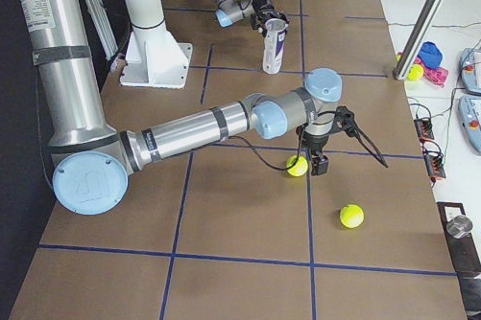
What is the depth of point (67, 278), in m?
0.98
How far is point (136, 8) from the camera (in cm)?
121.0
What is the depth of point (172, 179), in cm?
116.6
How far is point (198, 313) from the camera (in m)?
0.93
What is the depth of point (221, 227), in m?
1.07
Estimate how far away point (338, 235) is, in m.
1.06
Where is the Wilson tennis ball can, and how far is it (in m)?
(276, 28), 1.345 m
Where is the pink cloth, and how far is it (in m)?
(439, 76), 1.577 m
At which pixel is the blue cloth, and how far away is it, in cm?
(431, 56), 164.8 cm
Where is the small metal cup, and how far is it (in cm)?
(461, 226), 108.1 cm
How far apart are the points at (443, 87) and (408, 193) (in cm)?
69.9
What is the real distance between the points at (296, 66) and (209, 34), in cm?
42.5
